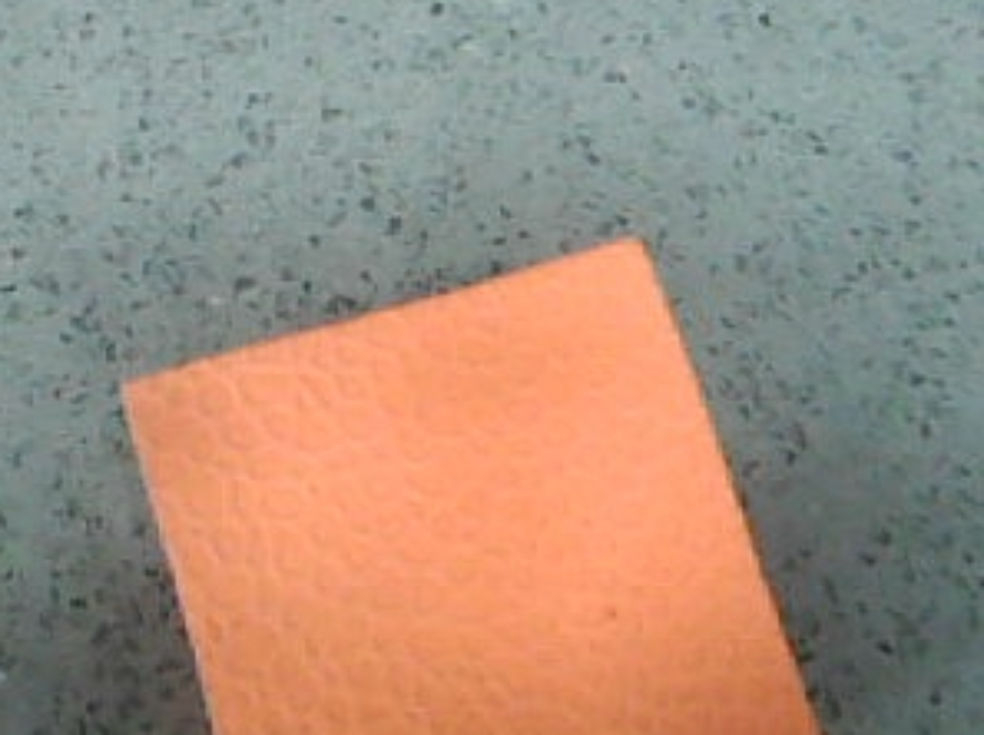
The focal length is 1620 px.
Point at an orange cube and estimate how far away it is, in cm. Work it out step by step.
Pixel: (492, 647)
Endpoints: (206, 684), (737, 507)
Size in the image = sqrt((737 - 206)^2 + (684 - 507)^2) = 560 px
Physical size: about 5.8 cm
Depth = focal length * physical size / size in the image = 1620 * 5.8 / 560 = 16.8 cm
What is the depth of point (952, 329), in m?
0.252
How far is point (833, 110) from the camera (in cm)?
26.5
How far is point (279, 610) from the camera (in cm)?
16.4
